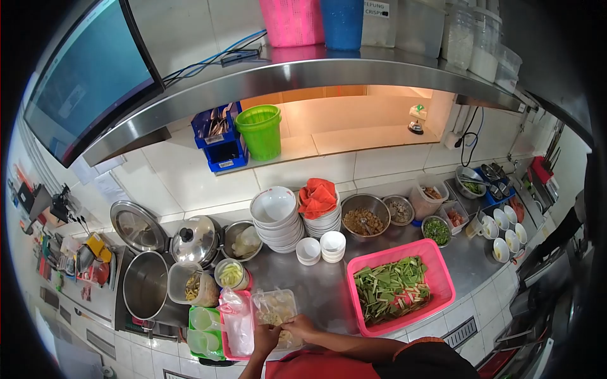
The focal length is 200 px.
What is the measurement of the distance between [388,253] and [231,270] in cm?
63.4

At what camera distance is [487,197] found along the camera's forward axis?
2.392 ft

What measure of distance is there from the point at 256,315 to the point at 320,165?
634 millimetres

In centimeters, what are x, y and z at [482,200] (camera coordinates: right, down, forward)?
(103.1, 1.7, 76.8)

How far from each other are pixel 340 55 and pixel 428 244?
72.7 centimetres

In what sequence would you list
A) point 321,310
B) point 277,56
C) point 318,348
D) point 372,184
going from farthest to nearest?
point 372,184 → point 321,310 → point 318,348 → point 277,56

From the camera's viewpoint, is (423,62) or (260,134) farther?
(260,134)

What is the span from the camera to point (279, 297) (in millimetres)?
645

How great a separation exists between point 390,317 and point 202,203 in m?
0.94

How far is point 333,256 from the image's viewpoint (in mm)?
713

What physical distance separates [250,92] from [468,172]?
116.9 cm

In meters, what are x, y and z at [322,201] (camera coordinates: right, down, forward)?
(0.067, 0.015, 0.706)

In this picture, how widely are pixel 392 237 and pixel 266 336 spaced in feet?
2.44

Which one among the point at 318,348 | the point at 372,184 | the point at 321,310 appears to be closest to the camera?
the point at 318,348

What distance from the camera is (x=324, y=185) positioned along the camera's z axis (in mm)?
732

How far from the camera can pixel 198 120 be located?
2.008ft

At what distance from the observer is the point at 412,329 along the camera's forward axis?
3.870ft

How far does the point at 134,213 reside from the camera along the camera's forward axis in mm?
752

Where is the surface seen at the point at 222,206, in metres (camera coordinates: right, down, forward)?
(-0.364, 0.042, 0.814)

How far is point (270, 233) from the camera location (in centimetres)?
69.5

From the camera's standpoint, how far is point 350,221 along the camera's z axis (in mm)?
853

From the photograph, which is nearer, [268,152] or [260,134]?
[260,134]

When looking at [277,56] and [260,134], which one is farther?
[260,134]
